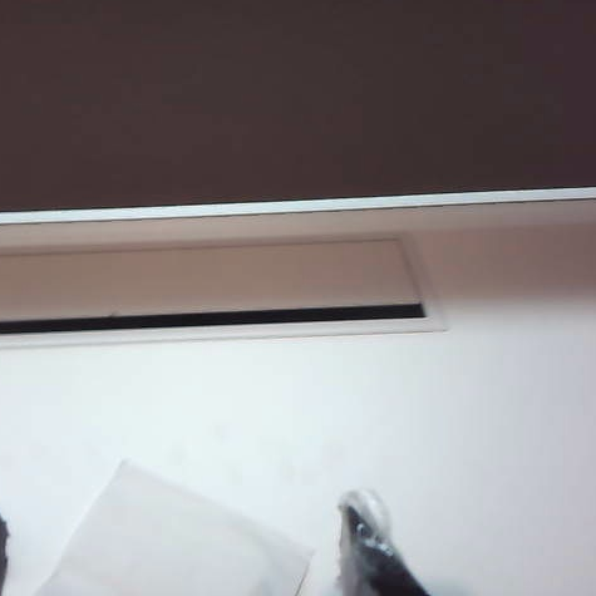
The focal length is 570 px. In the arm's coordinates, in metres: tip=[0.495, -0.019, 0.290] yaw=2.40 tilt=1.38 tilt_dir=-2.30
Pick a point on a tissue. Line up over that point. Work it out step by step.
Tissue: pixel (178, 540)
Where the gripper would land: below the picture
Offset right in the picture ≈ -0.035 m
Offset up in the picture ≈ 0.106 m
Picture right, in the arm's axes = (cos(yaw), sin(yaw)) = (cos(2.40), sin(2.40)) = (-0.737, 0.675)
Picture up, in the arm's axes = (-sin(yaw), cos(yaw)) = (-0.675, -0.737)
Move = offset right × picture right + offset up × picture up = -0.035 × (-0.737, 0.675) + 0.106 × (-0.675, -0.737) = (-0.046, -0.102) m
Target = tip + move = (0.495, -0.019) + (-0.046, -0.102) = (0.449, -0.121) m
Length of the move = √((-0.046)² + (-0.102)²) = 0.112 m
Lined up before moving (within 0.02 m)? 0.112 ≥ 0.02, so no
